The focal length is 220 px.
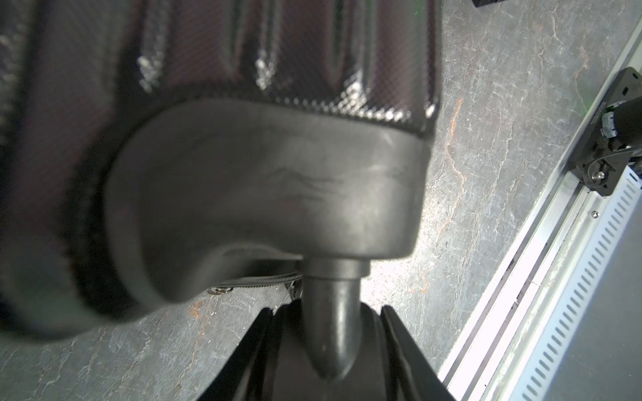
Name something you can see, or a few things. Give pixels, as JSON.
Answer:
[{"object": "wheel stem", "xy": [329, 311]}]

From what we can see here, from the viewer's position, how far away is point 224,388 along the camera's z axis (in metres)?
0.058

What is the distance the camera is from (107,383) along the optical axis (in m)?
0.214

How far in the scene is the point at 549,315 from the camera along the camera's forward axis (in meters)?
0.294

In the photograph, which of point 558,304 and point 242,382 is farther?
point 558,304

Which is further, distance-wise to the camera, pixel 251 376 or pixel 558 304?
pixel 558 304

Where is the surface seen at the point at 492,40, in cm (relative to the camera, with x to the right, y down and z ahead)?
(24.6, -21.2, 32.5)

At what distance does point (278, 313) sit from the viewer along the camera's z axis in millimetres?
75

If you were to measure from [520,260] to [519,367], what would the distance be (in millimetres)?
124

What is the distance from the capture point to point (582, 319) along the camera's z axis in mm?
300

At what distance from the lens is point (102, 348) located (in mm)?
216

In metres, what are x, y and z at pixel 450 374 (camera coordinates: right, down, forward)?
(0.152, 0.199, 0.267)

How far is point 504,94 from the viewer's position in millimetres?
318

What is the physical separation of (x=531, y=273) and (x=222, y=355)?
15.39 inches

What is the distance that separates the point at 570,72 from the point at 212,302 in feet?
1.893

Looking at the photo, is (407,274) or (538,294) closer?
(407,274)

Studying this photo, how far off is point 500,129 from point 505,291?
203 millimetres

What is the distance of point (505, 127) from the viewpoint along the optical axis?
1.026ft
